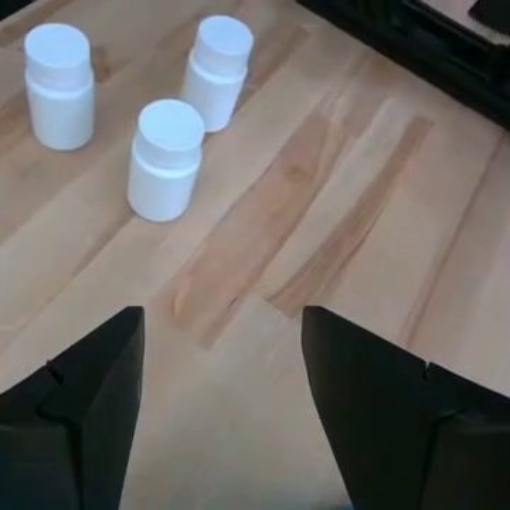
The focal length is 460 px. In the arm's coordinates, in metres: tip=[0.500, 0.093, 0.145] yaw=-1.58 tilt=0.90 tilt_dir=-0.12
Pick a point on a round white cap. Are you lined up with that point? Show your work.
Round white cap: pixel (58, 50)
Going straight down, the gripper lands at: (165, 436)
Offset right in the picture ≈ -0.074 m
Offset up in the picture ≈ 0.187 m
Picture right, in the arm's axes = (cos(yaw), sin(yaw)) = (cos(-1.58), sin(-1.58)) = (-0.009, -1.000)
Picture up, in the arm's axes = (-sin(yaw), cos(yaw)) = (1.000, -0.009)
Move = offset right × picture right + offset up × picture up = -0.074 × (-0.009, -1.000) + 0.187 × (1.000, -0.009) = (0.188, 0.072) m
Target = tip + move = (0.500, 0.093) + (0.188, 0.072) = (0.688, 0.165) m
Length of the move = √(0.188² + 0.072²) = 0.201 m
Lined up (within 0.02 m)? 0.201 ≥ 0.02, so no
